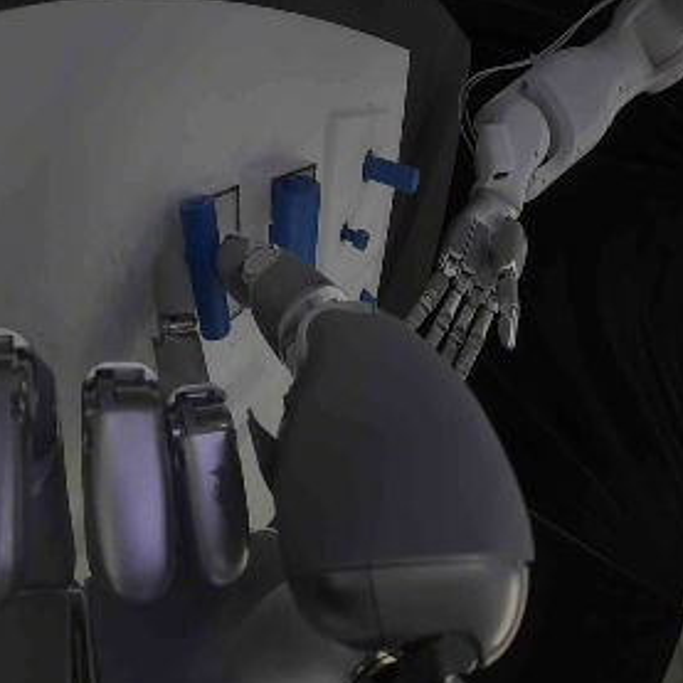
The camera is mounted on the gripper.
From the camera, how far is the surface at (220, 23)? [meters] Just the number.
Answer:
0.114
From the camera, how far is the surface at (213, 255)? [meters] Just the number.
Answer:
0.129
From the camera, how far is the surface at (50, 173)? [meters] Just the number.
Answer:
0.074
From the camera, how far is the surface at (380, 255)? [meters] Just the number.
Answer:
0.390
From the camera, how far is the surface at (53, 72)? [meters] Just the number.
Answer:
0.063
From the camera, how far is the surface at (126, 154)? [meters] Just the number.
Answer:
0.098
